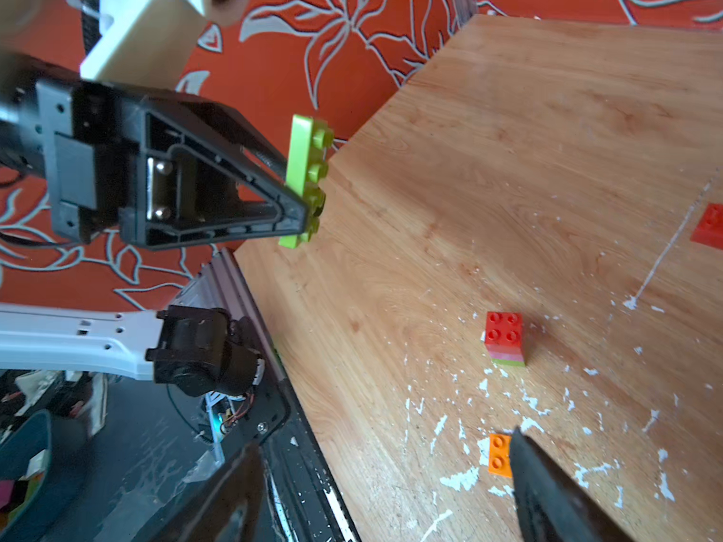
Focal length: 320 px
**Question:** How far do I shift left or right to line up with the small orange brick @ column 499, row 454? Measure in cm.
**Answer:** right 10.3cm

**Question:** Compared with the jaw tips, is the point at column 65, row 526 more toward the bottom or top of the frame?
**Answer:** bottom

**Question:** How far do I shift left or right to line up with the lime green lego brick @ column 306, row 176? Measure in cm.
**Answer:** left 4.2cm

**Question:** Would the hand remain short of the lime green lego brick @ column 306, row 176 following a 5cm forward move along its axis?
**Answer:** yes

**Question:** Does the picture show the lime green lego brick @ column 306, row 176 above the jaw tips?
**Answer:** yes

